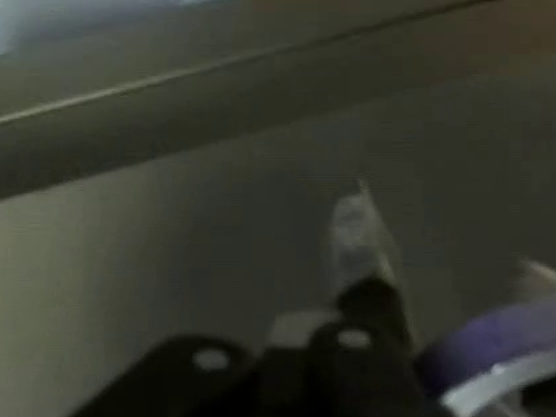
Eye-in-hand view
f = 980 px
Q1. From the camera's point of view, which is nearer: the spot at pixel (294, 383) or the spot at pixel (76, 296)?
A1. the spot at pixel (294, 383)

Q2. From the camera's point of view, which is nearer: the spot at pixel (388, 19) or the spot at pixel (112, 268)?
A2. the spot at pixel (112, 268)

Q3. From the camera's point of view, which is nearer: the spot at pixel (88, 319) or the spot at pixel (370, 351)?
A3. the spot at pixel (370, 351)

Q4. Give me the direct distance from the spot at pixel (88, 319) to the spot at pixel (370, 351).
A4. 90 millimetres

